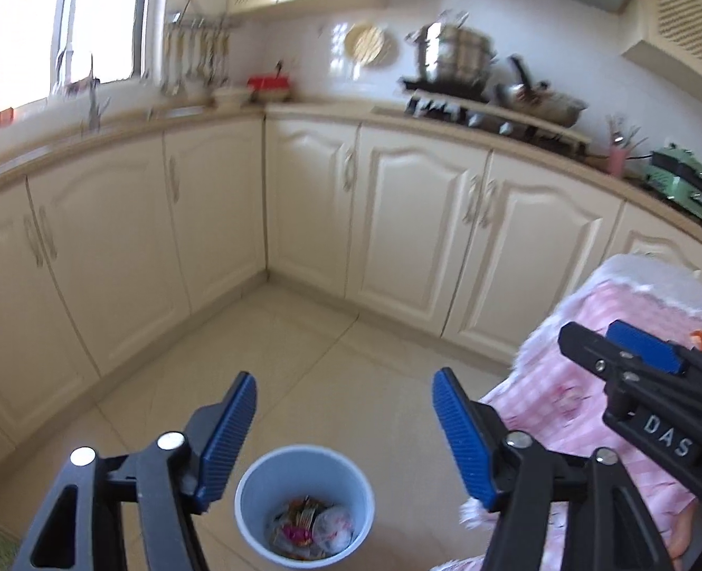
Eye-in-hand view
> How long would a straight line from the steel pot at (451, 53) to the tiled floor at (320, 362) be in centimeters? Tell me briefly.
I get 117.0 centimetres.
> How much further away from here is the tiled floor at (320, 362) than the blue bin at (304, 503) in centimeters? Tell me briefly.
About 45.8 centimetres further away.
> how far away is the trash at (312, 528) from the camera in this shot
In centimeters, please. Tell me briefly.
It's roughly 56.9 centimetres from the lens.
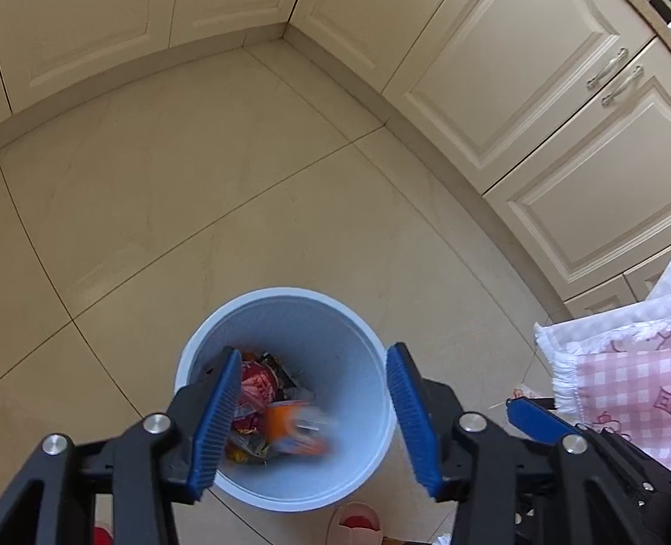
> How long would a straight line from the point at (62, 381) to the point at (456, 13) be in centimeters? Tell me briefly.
I get 111.0 centimetres.
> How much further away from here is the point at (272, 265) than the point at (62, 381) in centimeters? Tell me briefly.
About 24.4 centimetres further away.
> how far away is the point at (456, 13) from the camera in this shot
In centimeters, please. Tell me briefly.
It's roughly 65.7 centimetres from the lens.
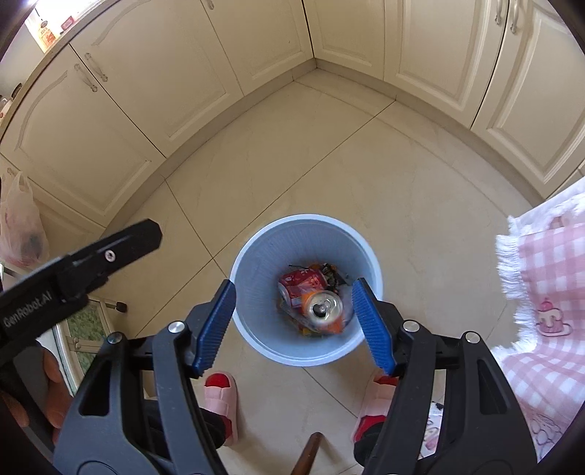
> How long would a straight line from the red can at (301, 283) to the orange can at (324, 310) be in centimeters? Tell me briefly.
I get 8.2 centimetres.
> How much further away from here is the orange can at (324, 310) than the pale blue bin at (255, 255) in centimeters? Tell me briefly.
About 7.7 centimetres further away.
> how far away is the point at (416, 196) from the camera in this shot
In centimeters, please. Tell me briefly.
It's roughly 62.0 centimetres from the lens.
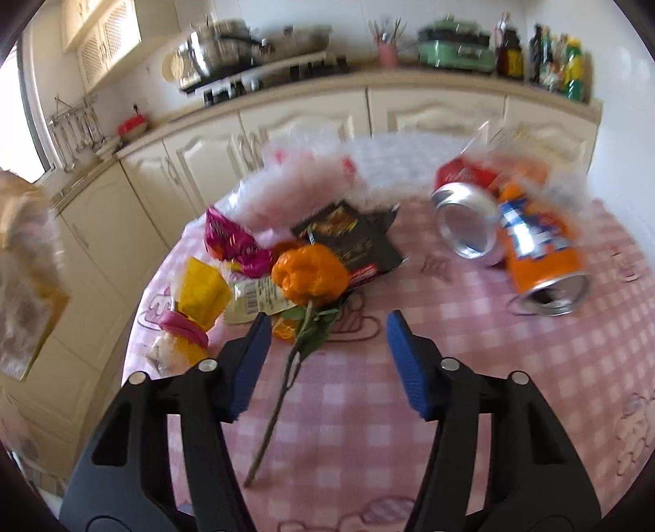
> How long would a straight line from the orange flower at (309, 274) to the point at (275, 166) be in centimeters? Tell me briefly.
I get 9.7 centimetres.
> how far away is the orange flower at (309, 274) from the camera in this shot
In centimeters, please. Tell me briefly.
It's roughly 13.1 centimetres from the lens.
